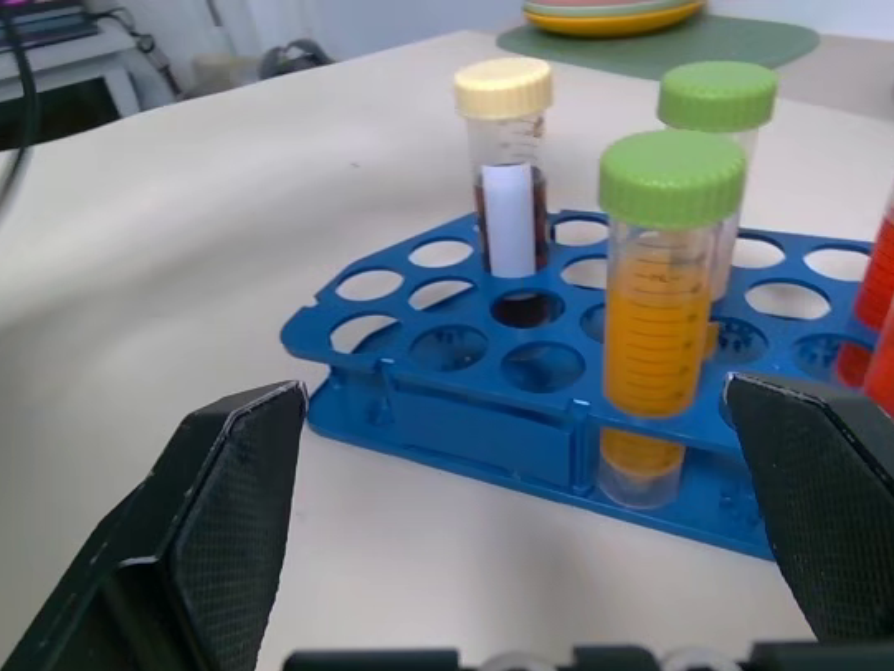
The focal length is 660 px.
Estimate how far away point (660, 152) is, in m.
0.153
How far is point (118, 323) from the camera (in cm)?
34.2
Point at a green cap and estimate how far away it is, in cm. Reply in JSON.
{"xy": [711, 95], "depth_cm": 19.2}
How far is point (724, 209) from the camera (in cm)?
14.5
